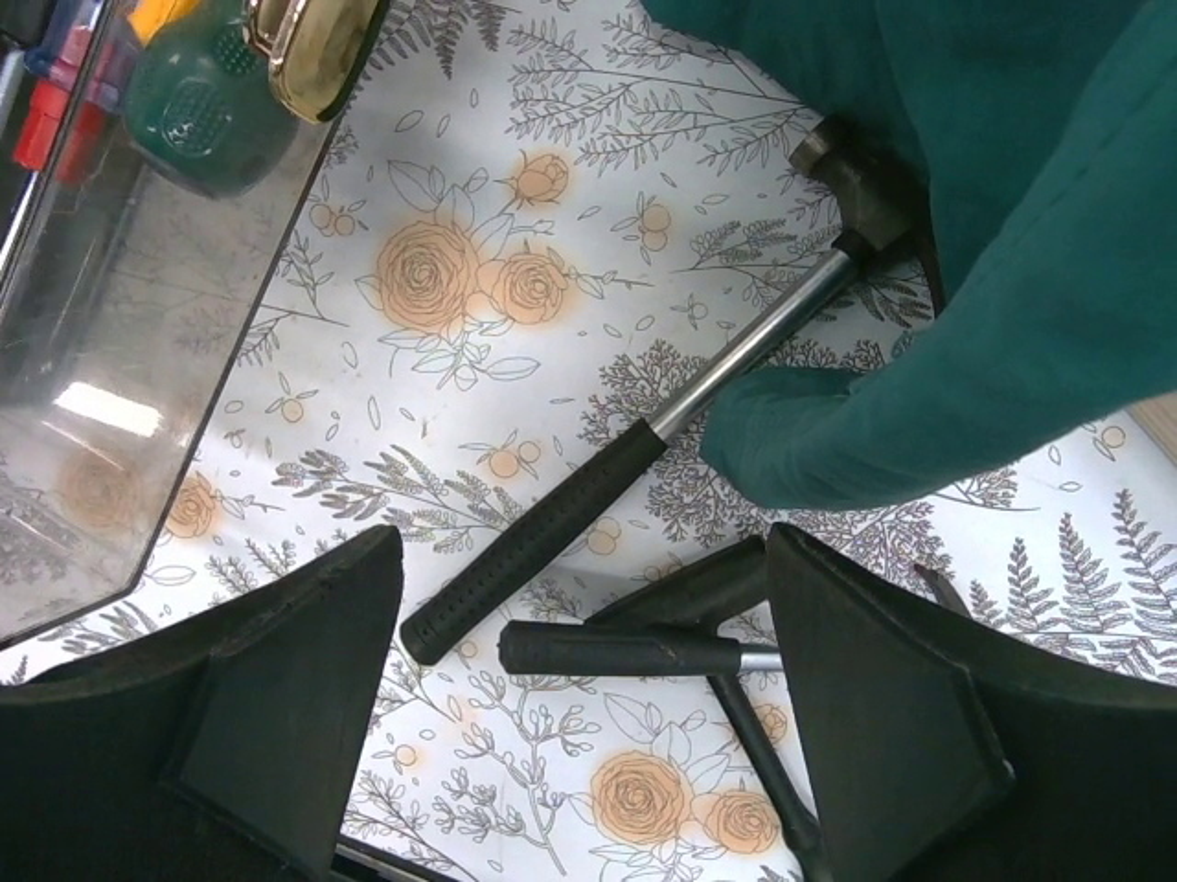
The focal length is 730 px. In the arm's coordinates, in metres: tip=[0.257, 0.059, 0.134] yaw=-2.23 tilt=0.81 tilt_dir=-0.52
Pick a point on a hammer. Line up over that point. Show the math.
Hammer: pixel (609, 469)
Where the gripper would land: (631, 481)
Gap right in the image: about -0.009 m
Gap up in the image: about 0.005 m
Image right, in the arm's axes = (cos(yaw), sin(yaw)) = (cos(-2.23), sin(-2.23)) = (-0.612, -0.790)
Image up, in the arm's axes = (-sin(yaw), cos(yaw)) = (0.790, -0.612)
Move = gap right * image right + gap up * image up = -0.009 * (-0.612, -0.790) + 0.005 * (0.790, -0.612) = (0.009, 0.004) m
New position = tip + move = (0.257, 0.059) + (0.009, 0.004) = (0.266, 0.063) m
Length of the move = sqrt(0.009^2 + 0.004^2) = 0.010 m
Already lined up (within 0.02 m)? 0.010 < 0.02, so yes
